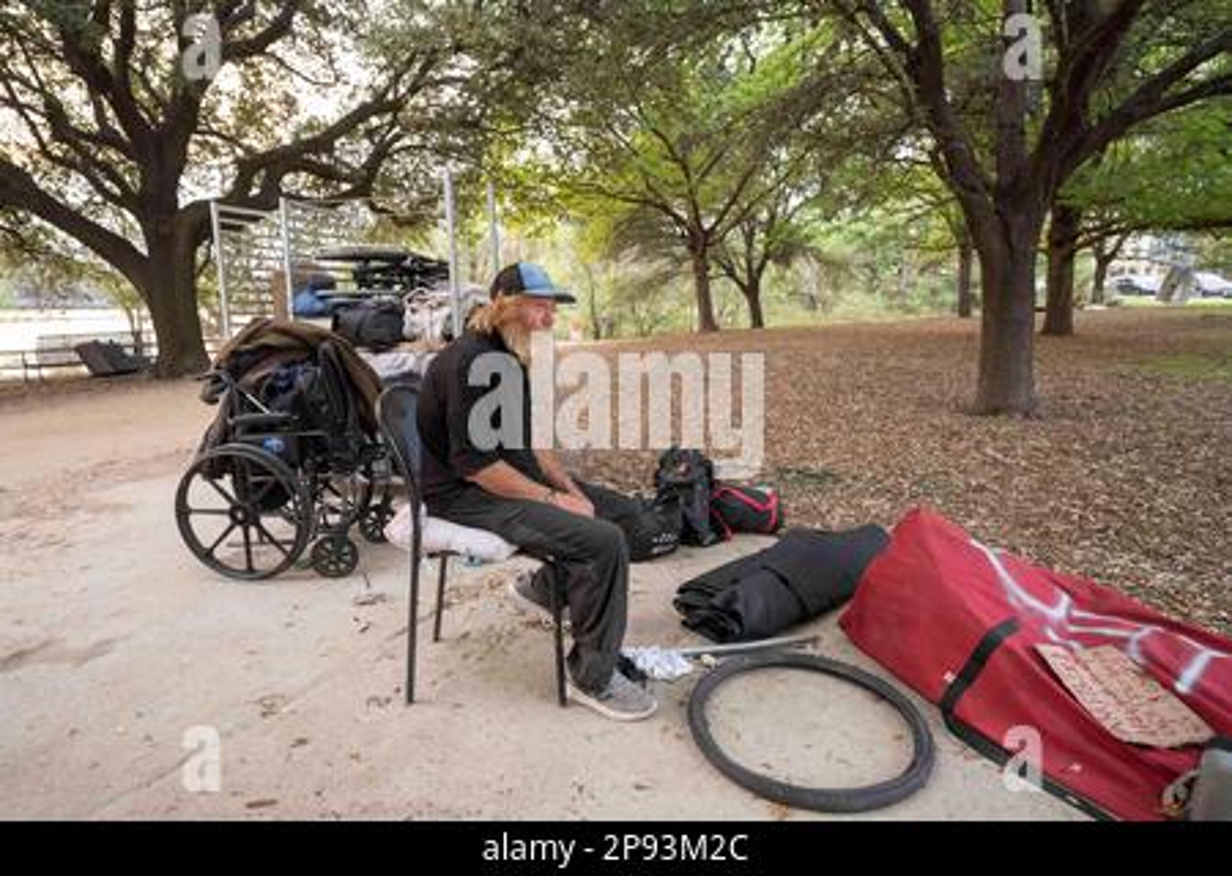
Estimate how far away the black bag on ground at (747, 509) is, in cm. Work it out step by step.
Edges: (710, 508), (783, 508)
Physical size ~ 37.7 cm
Apparent size = 783 - 710 = 73 px
Focal length ~ 730 px
Depth = focal length * physical size / apparent size = 730 * 37.7 / 73 = 377.0 cm
